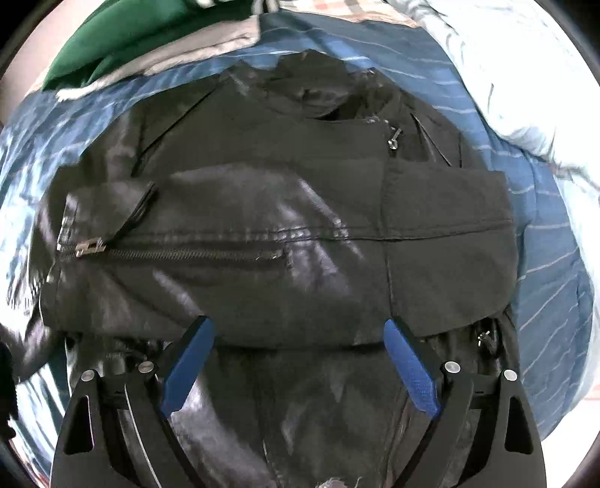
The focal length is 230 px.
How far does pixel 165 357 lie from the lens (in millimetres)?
73

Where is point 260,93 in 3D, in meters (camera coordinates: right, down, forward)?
(-0.045, -0.172, 0.204)

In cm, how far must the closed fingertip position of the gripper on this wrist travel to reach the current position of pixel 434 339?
11.1

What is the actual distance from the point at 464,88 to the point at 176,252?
47.9 cm

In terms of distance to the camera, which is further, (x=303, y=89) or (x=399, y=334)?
(x=303, y=89)

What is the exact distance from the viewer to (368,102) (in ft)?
0.711

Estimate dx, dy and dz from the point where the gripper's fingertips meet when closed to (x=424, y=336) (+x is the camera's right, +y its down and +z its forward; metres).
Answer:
(0.087, 0.023, 0.013)

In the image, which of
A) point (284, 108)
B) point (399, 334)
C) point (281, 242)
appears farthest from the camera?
point (284, 108)

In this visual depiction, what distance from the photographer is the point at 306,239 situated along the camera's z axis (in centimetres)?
14.7

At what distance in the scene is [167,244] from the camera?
13.7 centimetres

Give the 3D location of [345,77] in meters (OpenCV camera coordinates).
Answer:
(0.054, -0.217, 0.223)

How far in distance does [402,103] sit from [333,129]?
0.110 m

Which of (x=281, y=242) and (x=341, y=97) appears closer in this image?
(x=281, y=242)

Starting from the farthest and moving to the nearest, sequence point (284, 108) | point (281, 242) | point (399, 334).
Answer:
point (284, 108)
point (281, 242)
point (399, 334)

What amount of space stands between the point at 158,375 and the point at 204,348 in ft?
0.107

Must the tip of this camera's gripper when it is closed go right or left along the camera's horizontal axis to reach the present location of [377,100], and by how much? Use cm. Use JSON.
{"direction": "right", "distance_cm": 8.7}

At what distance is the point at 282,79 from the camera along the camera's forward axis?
21.4 cm

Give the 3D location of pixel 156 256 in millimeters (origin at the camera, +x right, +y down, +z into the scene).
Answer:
(-99, 2, 137)

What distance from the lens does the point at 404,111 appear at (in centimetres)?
21.5

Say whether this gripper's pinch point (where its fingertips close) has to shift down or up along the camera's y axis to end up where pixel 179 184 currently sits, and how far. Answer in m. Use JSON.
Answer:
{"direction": "up", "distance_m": 0.088}

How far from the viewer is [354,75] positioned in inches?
8.82

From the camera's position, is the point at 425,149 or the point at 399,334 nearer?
the point at 399,334

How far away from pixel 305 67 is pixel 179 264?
26.8 cm

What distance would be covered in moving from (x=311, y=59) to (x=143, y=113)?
0.217 m

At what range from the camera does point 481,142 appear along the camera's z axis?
233 mm

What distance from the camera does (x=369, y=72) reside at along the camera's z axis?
8.87 inches
